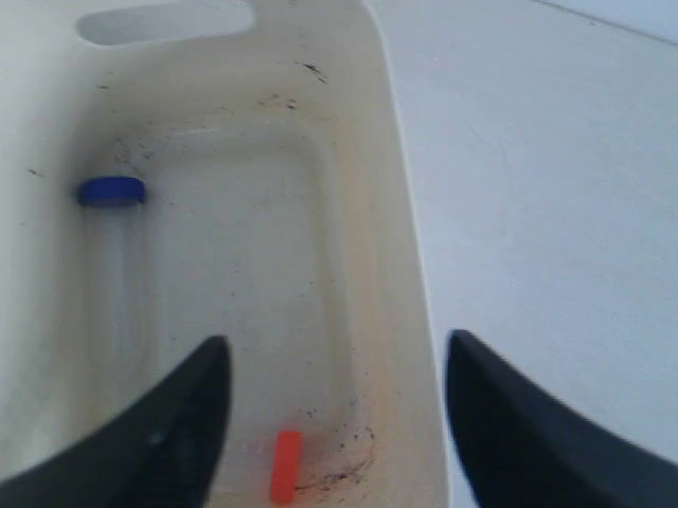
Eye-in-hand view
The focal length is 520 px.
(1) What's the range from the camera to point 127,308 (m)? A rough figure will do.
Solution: Approximately 0.30 m.
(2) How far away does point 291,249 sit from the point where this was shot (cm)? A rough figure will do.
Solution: Approximately 31 cm.
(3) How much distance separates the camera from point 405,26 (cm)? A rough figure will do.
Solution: Approximately 34 cm.
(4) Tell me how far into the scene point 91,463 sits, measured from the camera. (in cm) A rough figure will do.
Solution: Approximately 7 cm.
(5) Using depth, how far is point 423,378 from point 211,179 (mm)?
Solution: Approximately 171 mm.
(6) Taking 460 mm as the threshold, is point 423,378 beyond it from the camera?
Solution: No.
